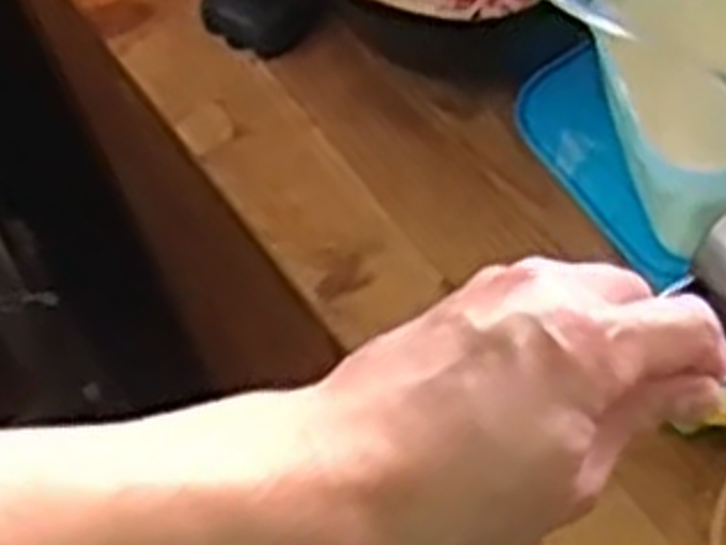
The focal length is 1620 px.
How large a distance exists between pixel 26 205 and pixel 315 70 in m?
0.536

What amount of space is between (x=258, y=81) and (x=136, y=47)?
0.219 feet

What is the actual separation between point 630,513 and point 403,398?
0.787 feet

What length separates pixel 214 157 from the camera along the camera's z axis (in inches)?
30.71

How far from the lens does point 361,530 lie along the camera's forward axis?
451 millimetres

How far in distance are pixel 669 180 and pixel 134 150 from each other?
494mm

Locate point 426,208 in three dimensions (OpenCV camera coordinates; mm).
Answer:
(29, -29, 743)

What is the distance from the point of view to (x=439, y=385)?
0.458 meters

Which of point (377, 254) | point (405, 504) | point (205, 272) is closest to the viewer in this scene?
point (405, 504)

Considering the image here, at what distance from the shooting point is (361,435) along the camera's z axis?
0.452 metres

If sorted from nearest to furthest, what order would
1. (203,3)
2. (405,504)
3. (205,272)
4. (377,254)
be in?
(405,504) < (377,254) < (203,3) < (205,272)

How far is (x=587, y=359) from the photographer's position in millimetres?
457

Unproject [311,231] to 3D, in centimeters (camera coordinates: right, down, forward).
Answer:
(-2.3, -1.9, 75.5)

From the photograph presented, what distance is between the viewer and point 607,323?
0.459 metres

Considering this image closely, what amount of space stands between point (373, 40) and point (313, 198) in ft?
0.289

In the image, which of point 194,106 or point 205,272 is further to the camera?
point 205,272

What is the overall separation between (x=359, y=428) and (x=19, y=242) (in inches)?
35.15

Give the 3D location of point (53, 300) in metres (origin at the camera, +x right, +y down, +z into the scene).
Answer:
(-0.257, 0.022, 1.403)

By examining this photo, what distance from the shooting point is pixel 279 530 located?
0.443 metres

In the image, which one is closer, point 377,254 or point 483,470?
point 483,470

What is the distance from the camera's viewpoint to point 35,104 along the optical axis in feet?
3.910

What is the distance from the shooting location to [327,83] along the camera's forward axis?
79.2 cm

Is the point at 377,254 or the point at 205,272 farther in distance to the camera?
the point at 205,272
